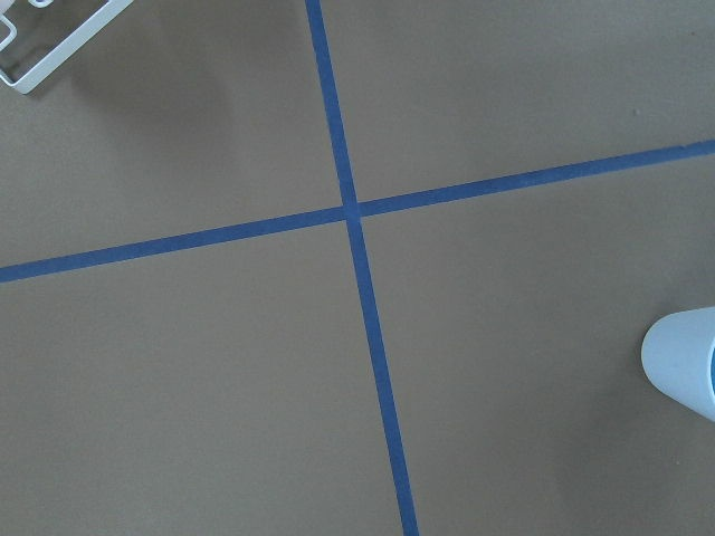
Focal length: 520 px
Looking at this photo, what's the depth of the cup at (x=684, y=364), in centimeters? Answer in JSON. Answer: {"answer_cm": 30.6}
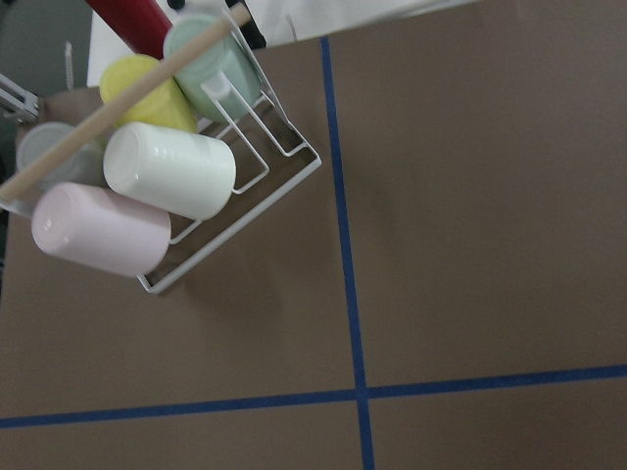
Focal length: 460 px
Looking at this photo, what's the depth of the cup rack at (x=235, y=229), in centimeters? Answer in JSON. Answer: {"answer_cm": 42.4}
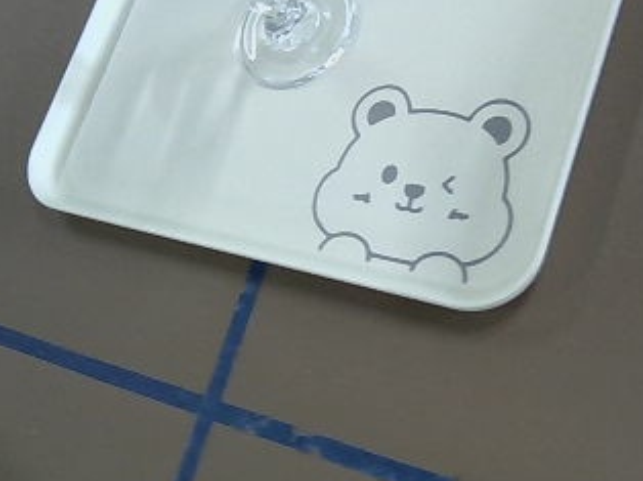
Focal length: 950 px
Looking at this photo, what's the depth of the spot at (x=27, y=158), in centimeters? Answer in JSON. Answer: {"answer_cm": 57.6}
